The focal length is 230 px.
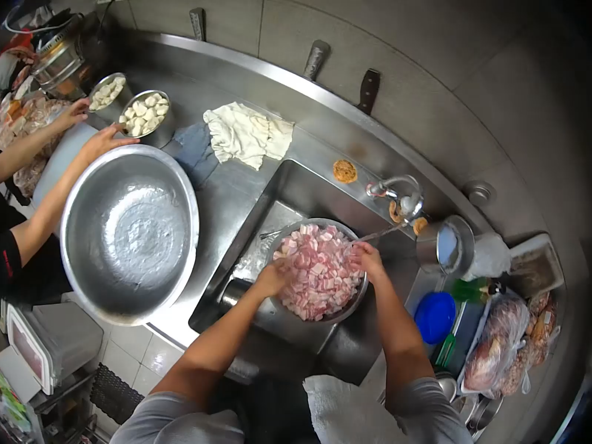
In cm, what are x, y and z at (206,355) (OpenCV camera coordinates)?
(-16.5, 25.0, 35.0)

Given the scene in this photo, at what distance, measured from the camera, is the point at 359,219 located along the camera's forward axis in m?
0.87

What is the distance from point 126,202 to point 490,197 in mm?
988

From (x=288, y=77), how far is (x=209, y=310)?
759mm

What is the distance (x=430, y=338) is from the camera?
1.820 feet

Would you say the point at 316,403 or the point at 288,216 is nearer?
the point at 316,403

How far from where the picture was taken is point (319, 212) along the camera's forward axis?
2.958ft

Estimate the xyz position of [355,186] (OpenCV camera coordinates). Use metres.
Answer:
(0.167, -0.099, 0.620)

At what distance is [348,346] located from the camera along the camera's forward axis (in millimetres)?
810

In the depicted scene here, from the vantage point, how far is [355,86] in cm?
42.5

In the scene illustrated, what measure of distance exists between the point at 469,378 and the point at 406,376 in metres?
0.38

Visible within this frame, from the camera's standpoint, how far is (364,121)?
0.48m

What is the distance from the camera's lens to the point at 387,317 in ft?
1.53

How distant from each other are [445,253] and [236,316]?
58.1 cm

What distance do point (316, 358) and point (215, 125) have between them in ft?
3.01

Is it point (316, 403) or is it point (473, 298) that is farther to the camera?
point (473, 298)

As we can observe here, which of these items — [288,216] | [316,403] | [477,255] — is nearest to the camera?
[316,403]

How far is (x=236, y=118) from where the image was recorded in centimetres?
57.9

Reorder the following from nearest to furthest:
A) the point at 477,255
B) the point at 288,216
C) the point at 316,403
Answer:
the point at 316,403 → the point at 477,255 → the point at 288,216

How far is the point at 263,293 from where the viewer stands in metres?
0.52

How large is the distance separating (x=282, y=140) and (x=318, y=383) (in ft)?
1.85

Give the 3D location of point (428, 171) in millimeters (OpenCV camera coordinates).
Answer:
(343, -132, 507)
